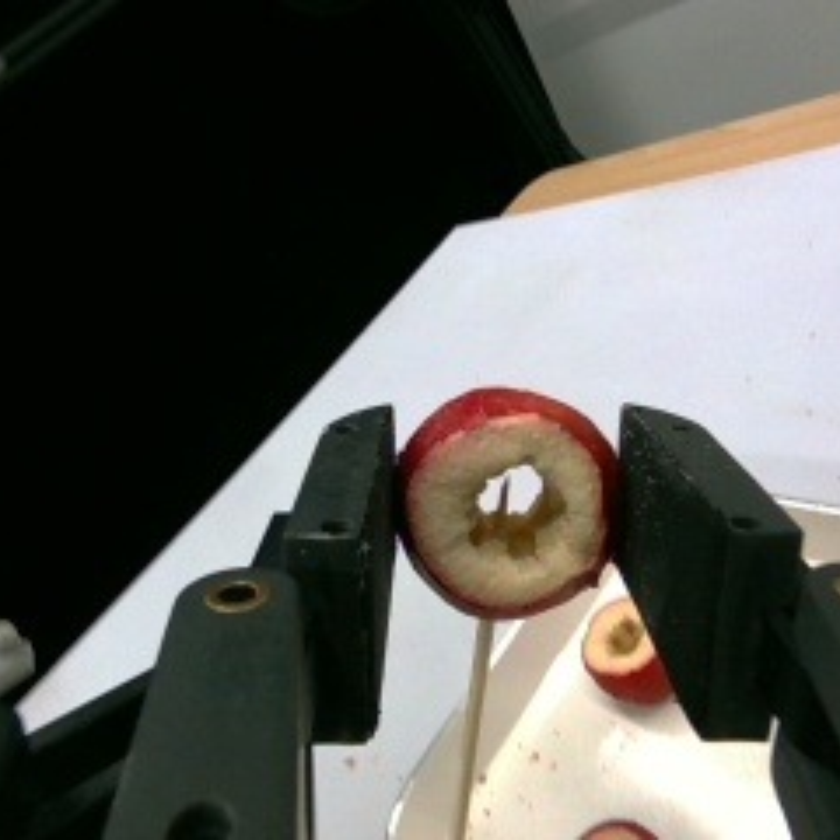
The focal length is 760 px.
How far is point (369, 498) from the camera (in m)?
0.076
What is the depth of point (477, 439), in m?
0.081
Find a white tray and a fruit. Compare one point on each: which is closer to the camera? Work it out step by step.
White tray: pixel (586, 761), depth ≈ 21.5 cm
Fruit: pixel (502, 561), depth ≈ 8.2 cm
Compare the depths: 8.2 < 21.5
Closer to the camera: fruit
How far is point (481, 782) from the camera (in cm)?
23.1
